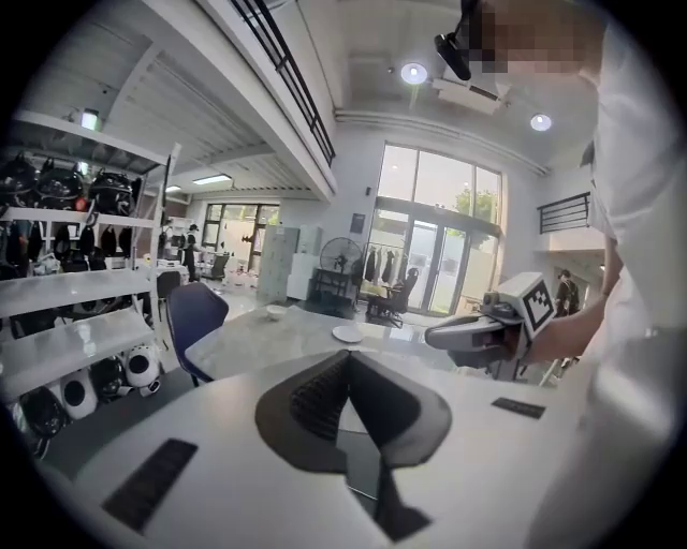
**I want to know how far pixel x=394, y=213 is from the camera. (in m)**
around 3.80 metres

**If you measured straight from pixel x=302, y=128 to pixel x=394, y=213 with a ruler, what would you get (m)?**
around 2.80 metres

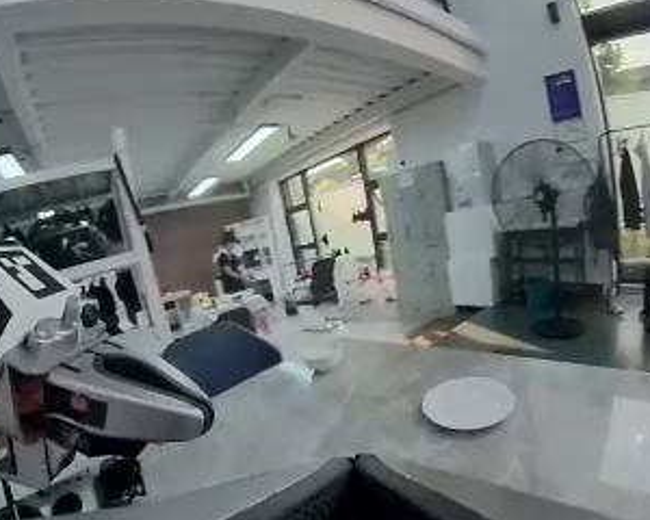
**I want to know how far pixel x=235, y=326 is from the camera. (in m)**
around 1.23 metres

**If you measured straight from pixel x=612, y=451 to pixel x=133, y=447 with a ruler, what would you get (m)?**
around 0.53 metres

